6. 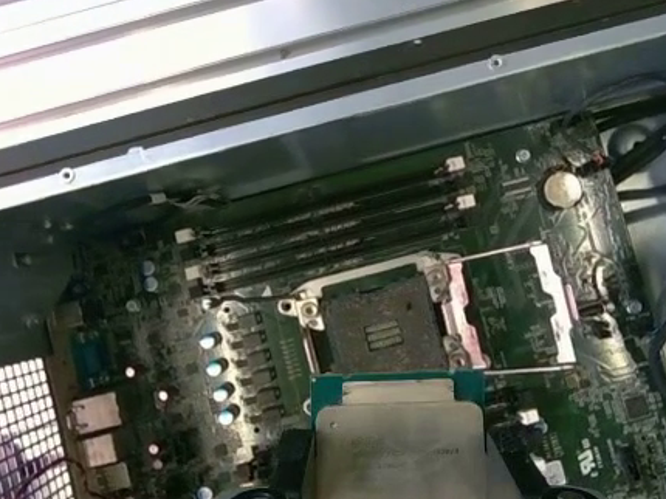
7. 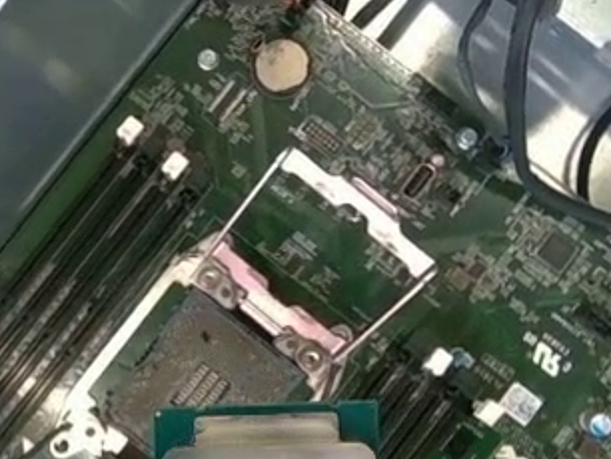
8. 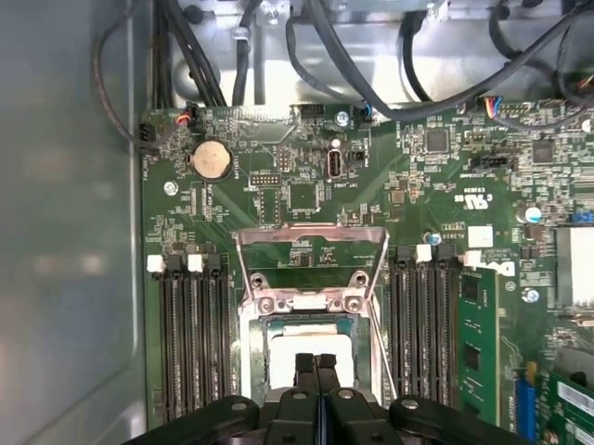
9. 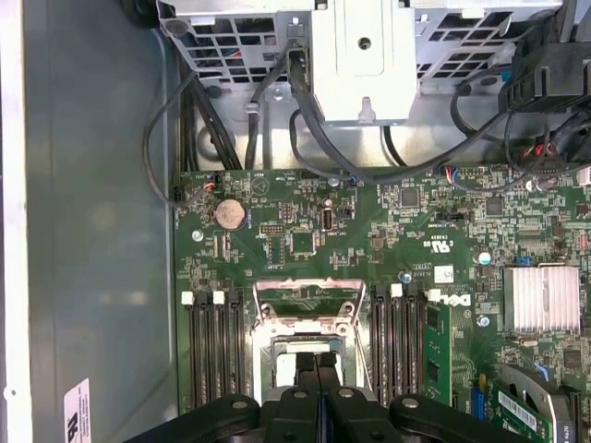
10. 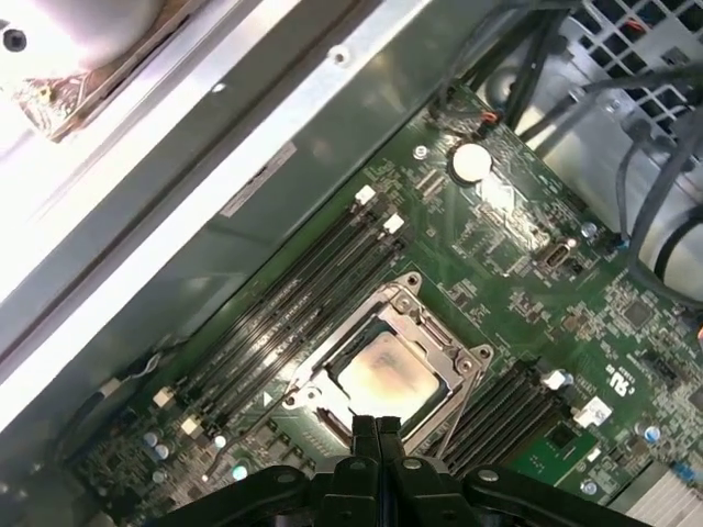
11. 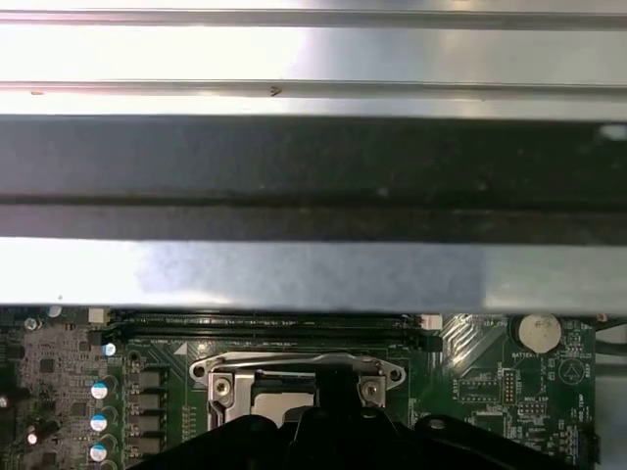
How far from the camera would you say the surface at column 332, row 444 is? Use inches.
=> 3.9
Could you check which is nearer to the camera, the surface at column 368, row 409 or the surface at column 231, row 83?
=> surface at column 368, row 409
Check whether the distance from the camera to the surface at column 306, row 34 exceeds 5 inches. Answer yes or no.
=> yes
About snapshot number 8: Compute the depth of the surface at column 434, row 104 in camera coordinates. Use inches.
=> 7.6
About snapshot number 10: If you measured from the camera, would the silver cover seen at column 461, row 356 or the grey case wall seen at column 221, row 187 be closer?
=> grey case wall
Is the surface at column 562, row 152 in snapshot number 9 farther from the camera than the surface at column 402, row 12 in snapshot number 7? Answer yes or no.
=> no
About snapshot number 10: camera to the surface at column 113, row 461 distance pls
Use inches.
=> 9.4
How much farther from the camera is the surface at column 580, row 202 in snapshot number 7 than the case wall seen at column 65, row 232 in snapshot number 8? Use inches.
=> 6.2
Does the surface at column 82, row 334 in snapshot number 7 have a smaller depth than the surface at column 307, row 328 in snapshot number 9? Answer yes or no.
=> no
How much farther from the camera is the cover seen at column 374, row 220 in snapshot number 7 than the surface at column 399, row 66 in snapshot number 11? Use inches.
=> 3.2
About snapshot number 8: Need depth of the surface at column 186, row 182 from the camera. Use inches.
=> 7.9
